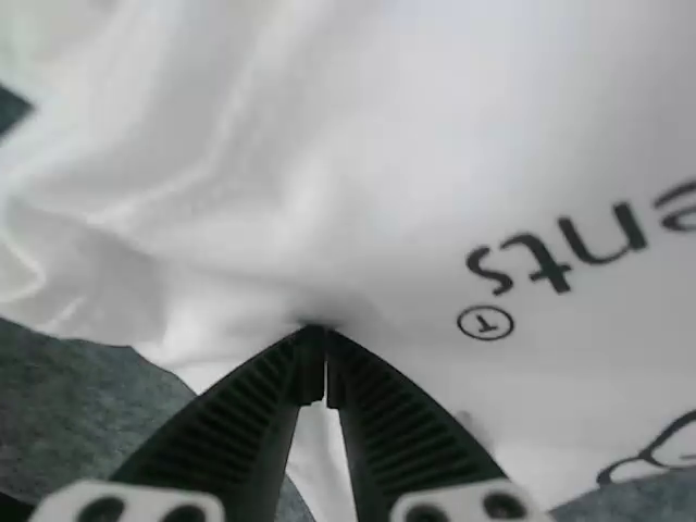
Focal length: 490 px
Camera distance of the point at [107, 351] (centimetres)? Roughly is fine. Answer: 14
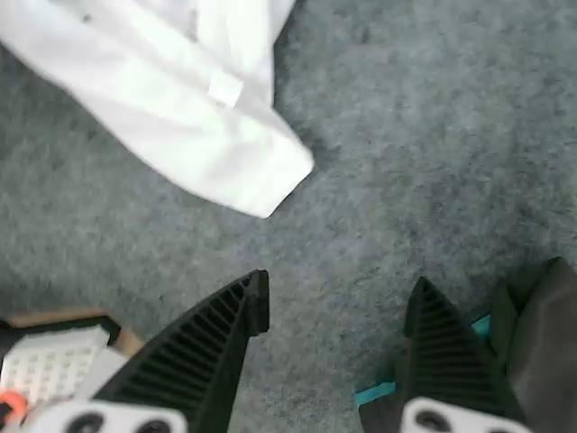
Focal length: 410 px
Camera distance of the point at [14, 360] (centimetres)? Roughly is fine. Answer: 24
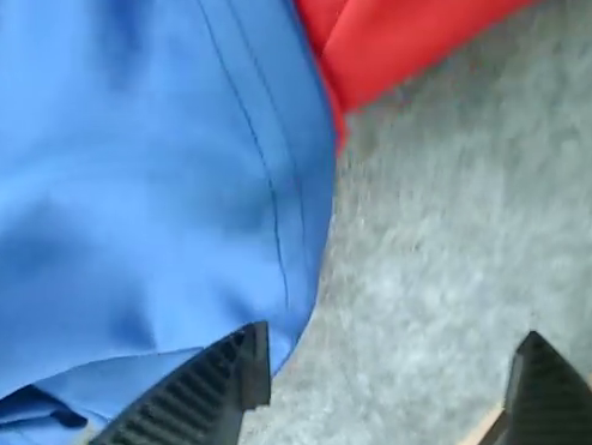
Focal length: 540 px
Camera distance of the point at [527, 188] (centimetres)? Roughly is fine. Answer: 16
